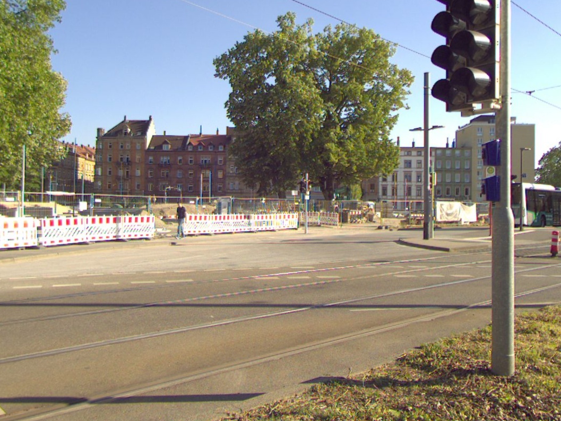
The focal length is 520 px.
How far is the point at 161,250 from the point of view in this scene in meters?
16.5

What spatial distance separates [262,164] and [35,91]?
27.2 m

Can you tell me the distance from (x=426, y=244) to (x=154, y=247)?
9.94m

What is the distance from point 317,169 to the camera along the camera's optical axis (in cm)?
5617

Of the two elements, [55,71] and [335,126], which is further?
[335,126]

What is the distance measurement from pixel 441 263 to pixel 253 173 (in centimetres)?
4155

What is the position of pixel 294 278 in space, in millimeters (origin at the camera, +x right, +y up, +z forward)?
(254, -1282, 10344)

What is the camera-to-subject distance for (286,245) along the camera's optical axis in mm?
19057

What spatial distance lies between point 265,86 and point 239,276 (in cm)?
4614

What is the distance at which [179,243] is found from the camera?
19877mm

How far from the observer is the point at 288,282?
978 centimetres

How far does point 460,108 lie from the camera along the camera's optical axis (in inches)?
175

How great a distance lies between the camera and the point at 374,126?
2258 inches

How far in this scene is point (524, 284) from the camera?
10.2 metres

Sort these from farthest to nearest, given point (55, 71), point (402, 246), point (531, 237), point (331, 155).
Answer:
point (331, 155)
point (55, 71)
point (531, 237)
point (402, 246)

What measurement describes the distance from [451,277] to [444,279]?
77 centimetres

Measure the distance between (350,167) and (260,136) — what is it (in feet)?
46.6

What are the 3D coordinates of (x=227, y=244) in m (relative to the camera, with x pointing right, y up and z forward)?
(-1.94, -1.20, 19.18)

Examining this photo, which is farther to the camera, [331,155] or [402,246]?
[331,155]

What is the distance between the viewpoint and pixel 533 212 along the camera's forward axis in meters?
38.6

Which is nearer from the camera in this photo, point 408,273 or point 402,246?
point 408,273

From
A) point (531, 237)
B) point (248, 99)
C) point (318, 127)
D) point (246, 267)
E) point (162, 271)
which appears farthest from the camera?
point (318, 127)

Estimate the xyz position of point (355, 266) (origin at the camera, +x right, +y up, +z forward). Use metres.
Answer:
(1.76, -1.26, 12.57)
